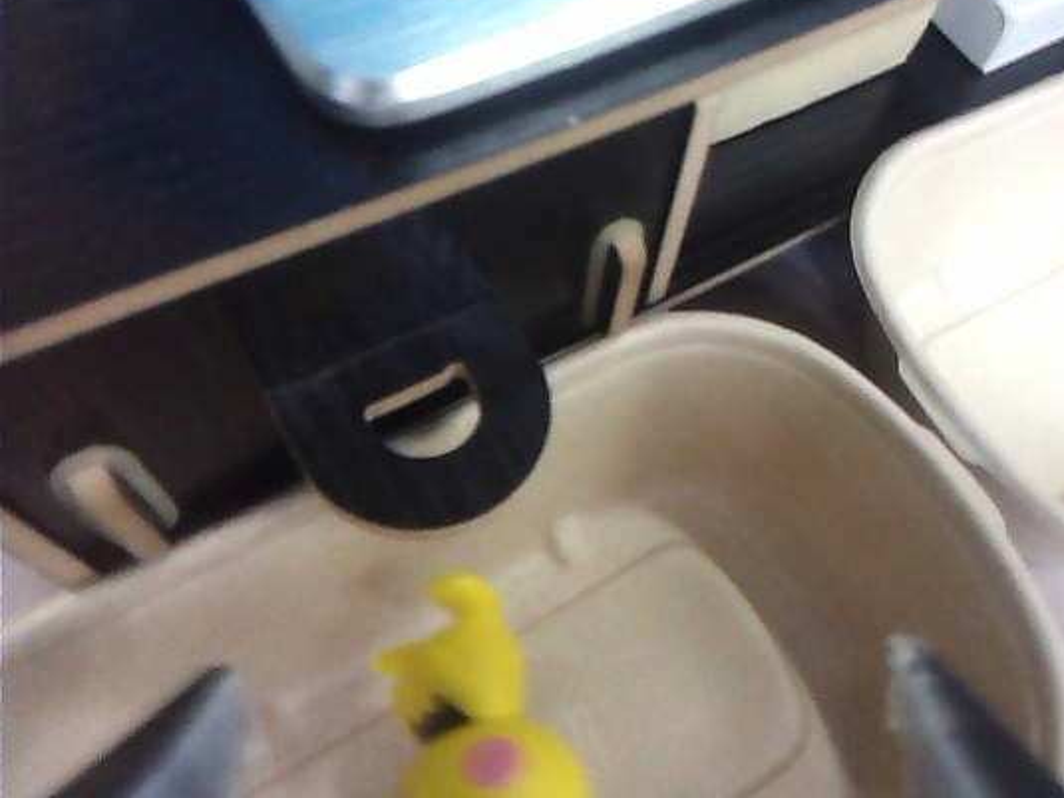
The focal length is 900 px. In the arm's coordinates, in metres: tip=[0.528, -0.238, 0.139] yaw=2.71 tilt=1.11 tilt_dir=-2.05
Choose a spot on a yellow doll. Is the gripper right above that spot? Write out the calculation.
Yellow doll: pixel (476, 719)
Spot straight below the gripper: (552, 772)
Error right in the image ≈ -0.014 m
Error up in the image ≈ 0.008 m
Image right, in the arm's axes = (cos(yaw), sin(yaw)) = (cos(2.71), sin(2.71)) = (-0.908, 0.418)
Image up, in the arm's axes = (-sin(yaw), cos(yaw)) = (-0.418, -0.908)
Move = error right × image right + error up × image up = -0.014 × (-0.908, 0.418) + 0.008 × (-0.418, -0.908) = (0.009, -0.013) m
Target = tip + move = (0.528, -0.238) + (0.009, -0.013) = (0.537, -0.251) m
Length of the move = √(0.009² + (-0.013)²) = 0.016 m
Lined up (within 0.02 m)? 0.016 < 0.02, so yes
